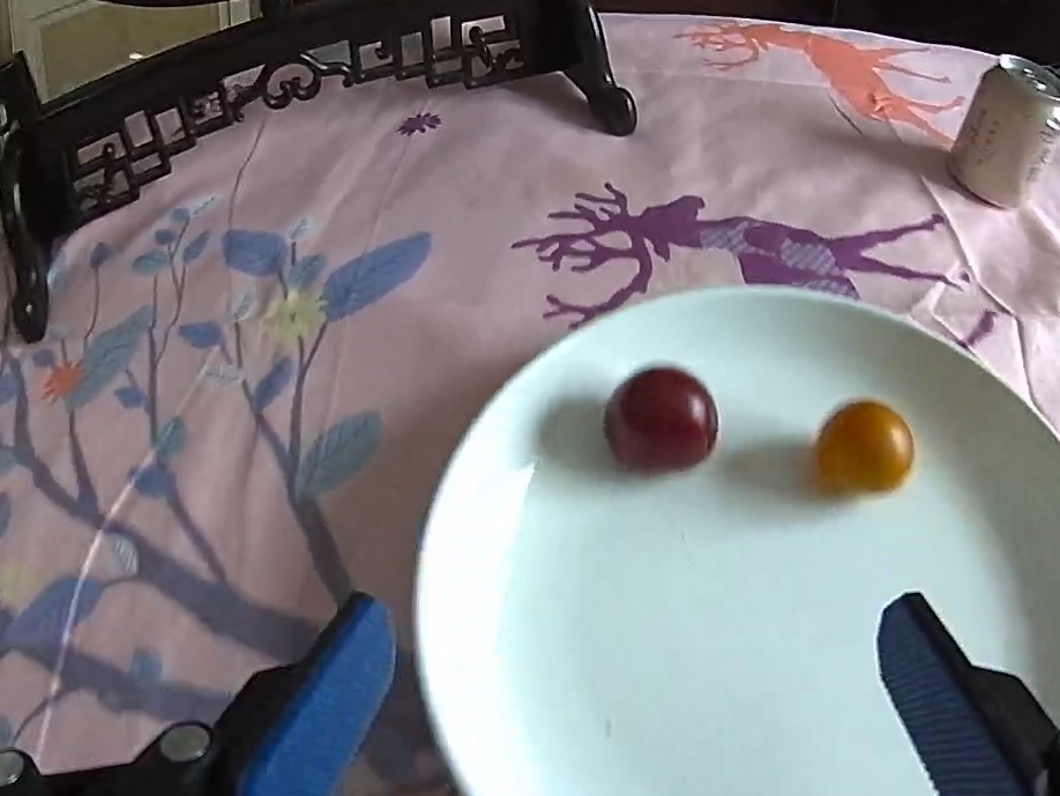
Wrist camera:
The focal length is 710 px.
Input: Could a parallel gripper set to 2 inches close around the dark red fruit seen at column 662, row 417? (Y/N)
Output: Y
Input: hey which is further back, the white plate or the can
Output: The can
